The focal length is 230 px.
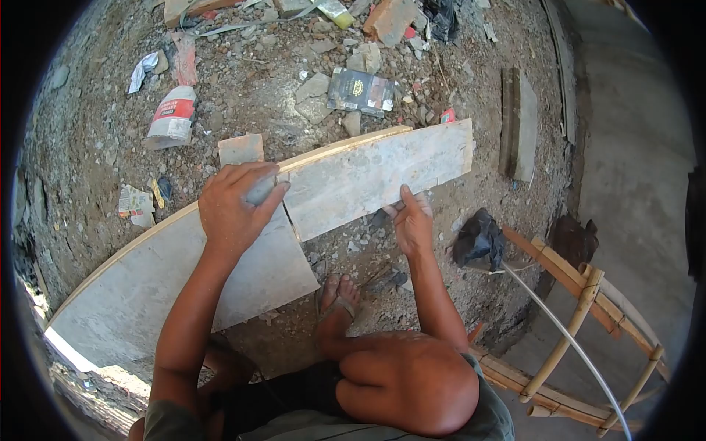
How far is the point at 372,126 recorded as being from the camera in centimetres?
41.8

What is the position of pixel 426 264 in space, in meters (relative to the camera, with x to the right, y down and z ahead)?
(0.123, 0.073, 0.400)

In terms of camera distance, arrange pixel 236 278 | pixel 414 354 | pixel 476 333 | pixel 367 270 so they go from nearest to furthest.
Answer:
pixel 414 354 → pixel 236 278 → pixel 367 270 → pixel 476 333

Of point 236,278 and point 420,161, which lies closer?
point 236,278

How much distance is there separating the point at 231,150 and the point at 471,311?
104.7cm

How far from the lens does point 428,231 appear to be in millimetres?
402

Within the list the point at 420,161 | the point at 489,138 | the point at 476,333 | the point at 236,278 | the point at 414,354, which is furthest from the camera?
the point at 476,333

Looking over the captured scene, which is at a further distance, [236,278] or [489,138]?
[489,138]

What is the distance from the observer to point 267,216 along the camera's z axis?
0.945ft

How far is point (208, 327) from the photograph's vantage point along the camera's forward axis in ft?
0.851

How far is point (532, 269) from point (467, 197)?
1.048 meters

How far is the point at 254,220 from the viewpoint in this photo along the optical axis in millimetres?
272

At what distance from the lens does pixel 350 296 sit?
1.729 feet

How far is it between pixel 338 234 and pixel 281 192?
20.8cm

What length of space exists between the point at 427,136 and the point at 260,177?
29.0cm

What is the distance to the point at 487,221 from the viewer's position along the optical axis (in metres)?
0.609

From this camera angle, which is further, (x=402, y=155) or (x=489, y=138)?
(x=489, y=138)

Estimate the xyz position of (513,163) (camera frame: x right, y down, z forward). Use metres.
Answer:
(0.533, -0.210, 0.631)

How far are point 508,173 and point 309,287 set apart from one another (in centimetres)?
72.4

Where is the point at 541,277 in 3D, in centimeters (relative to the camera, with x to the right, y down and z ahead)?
(148.2, 43.5, 135.6)

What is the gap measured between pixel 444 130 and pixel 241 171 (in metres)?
0.356

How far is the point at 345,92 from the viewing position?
0.357 metres

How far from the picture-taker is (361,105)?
383 millimetres
